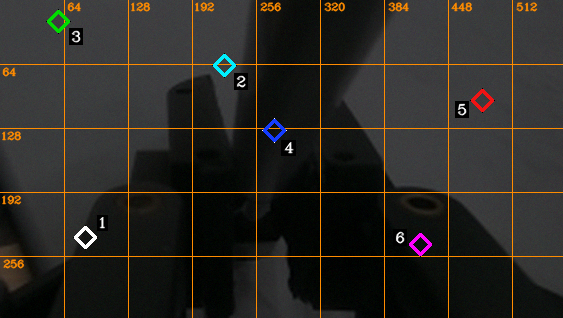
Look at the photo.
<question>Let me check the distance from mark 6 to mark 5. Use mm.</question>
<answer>~128 millimeters.</answer>
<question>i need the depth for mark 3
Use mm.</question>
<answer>~117 millimeters.</answer>
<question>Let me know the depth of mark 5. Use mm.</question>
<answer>~189 millimeters.</answer>
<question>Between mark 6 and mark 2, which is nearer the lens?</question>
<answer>Mark 6.</answer>
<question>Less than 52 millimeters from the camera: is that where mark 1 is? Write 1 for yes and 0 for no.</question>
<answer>0</answer>
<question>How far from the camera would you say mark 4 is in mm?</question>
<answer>~74 millimeters.</answer>
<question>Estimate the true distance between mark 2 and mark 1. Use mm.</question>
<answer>~78 millimeters.</answer>
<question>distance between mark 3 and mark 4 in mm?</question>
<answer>~71 millimeters.</answer>
